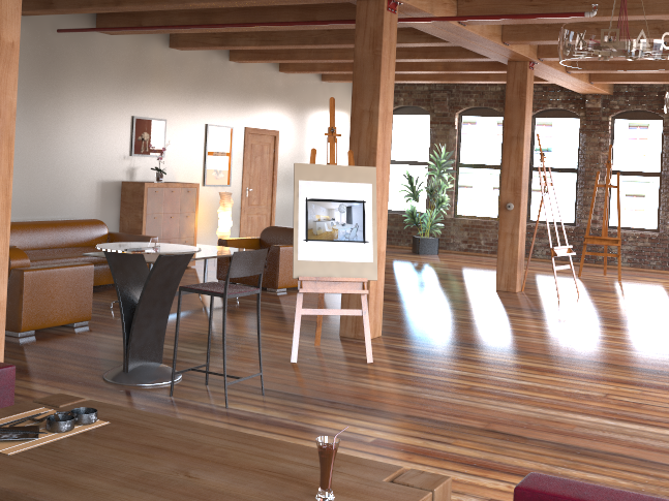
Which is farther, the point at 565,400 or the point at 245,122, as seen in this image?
the point at 245,122

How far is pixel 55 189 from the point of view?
11342mm

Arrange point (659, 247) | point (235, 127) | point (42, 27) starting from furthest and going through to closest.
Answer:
point (659, 247)
point (235, 127)
point (42, 27)

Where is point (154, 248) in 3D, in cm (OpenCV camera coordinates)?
(-125, -2, 643)

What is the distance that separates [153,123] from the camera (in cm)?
1277

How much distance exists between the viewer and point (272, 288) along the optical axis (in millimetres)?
11146

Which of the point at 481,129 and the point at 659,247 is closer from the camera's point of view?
the point at 659,247

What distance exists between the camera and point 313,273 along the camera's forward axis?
24.3 ft

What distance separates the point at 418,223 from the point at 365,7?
1015cm

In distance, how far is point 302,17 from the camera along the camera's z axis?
10158 millimetres

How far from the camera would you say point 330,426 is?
5587 mm

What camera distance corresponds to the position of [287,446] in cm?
332

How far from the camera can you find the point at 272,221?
1575cm

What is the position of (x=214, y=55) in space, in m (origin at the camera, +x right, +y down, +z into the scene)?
(-1.84, -2.99, 13.87)

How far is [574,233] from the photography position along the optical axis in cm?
1659

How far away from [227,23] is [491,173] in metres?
8.12

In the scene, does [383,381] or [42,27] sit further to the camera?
[42,27]

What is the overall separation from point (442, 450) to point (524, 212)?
7.50 meters

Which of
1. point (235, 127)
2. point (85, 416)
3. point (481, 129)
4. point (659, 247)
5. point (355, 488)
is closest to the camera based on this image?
point (355, 488)

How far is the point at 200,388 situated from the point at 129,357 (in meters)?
0.54

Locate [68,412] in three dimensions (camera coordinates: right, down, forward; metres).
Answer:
(-1.00, 0.61, 3.55)

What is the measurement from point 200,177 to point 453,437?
910 centimetres

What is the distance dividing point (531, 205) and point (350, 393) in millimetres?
11429
